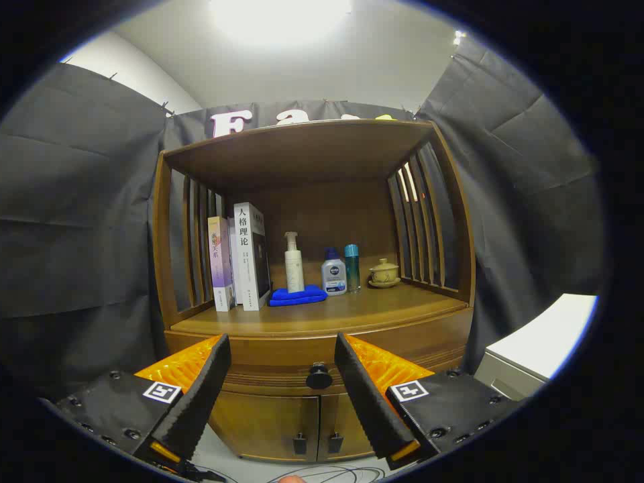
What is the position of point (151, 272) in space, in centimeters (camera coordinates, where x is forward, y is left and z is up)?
(69.7, 69.1, -14.0)

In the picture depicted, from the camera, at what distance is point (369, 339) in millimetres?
297

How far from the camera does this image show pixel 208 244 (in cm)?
46.3

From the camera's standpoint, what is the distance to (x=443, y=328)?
30.0 centimetres

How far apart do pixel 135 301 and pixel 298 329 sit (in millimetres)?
724

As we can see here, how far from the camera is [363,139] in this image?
40.4cm

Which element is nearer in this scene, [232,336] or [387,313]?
[232,336]

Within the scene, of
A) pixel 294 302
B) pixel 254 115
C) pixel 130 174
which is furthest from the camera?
pixel 254 115

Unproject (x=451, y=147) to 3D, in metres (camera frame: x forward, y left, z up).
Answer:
(1.180, -0.927, 0.737)

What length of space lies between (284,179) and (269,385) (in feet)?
1.868

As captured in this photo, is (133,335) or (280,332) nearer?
(280,332)

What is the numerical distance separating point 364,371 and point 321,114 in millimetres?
1630

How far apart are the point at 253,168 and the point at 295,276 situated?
0.322 m

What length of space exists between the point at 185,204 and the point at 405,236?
0.598 meters

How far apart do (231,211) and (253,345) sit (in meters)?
0.503

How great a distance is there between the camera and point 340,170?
22.60 inches

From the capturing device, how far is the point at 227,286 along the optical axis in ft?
1.422

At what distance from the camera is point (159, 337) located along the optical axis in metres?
0.630

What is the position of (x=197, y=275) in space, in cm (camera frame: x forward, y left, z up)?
(43.9, 28.2, -8.8)

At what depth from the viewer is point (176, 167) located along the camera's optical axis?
0.374 metres

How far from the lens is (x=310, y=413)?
26.5 centimetres

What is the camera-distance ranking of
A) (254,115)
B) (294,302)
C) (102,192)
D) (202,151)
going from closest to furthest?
1. (202,151)
2. (294,302)
3. (102,192)
4. (254,115)

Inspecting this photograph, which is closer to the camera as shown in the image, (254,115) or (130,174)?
(130,174)
